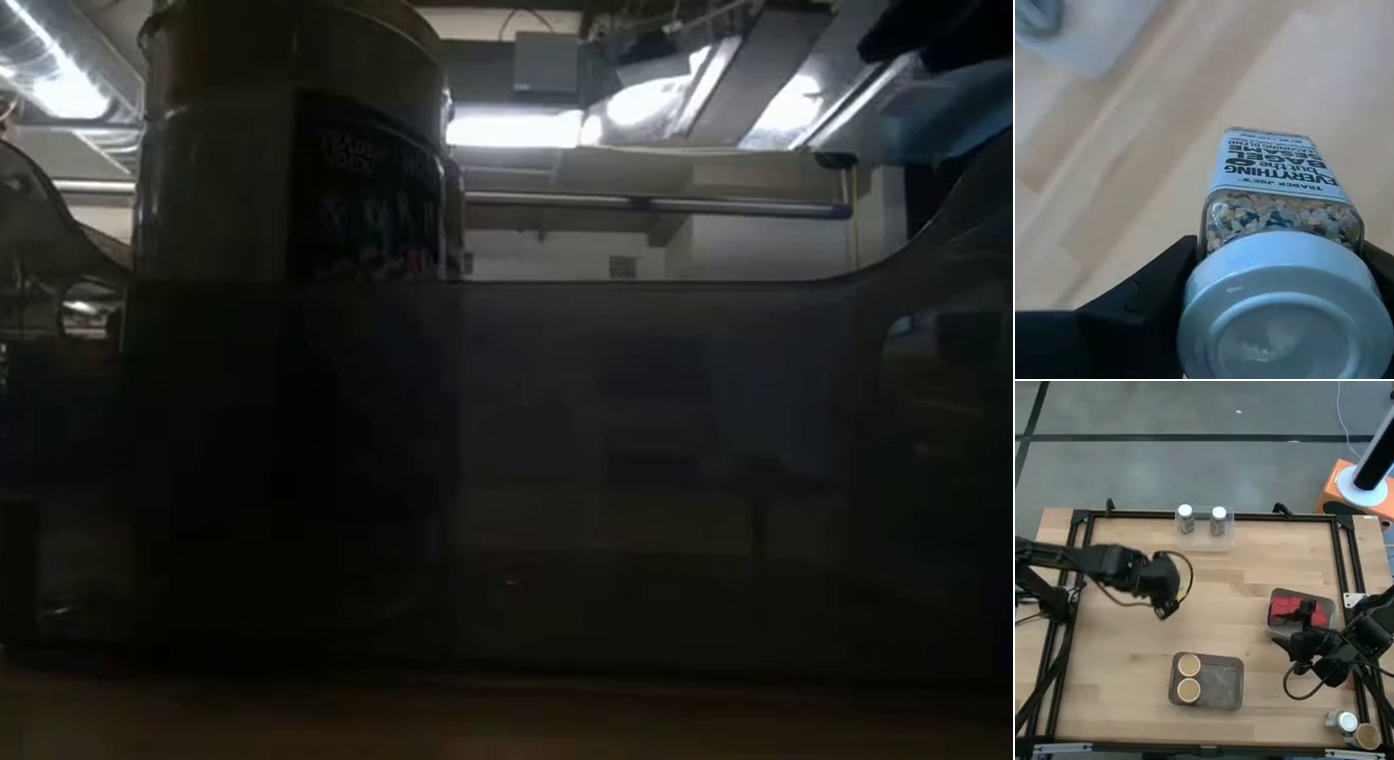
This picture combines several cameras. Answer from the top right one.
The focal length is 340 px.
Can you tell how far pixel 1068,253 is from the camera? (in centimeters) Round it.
33 cm

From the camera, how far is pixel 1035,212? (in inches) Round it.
13 in

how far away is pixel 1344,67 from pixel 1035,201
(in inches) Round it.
13 in

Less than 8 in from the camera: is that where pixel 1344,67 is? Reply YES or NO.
NO

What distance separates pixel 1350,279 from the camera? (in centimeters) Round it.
6 cm

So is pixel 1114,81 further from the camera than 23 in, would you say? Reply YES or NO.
NO

